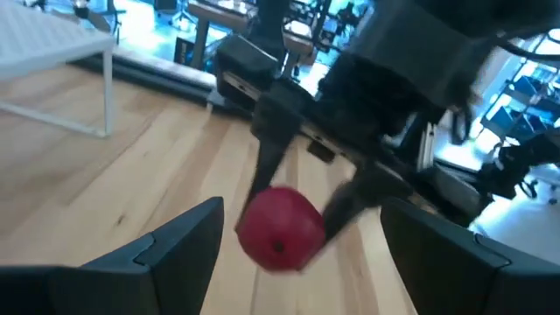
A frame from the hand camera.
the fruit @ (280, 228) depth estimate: 0.14 metres.
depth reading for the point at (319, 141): 0.19 metres.
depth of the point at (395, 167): 0.17 metres.
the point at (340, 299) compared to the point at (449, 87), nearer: The point at (449, 87).
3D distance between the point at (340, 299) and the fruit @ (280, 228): 0.20 metres.
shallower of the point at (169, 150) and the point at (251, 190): The point at (251, 190).
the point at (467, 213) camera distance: 0.16 metres.
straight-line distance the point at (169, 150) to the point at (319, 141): 0.29 metres.
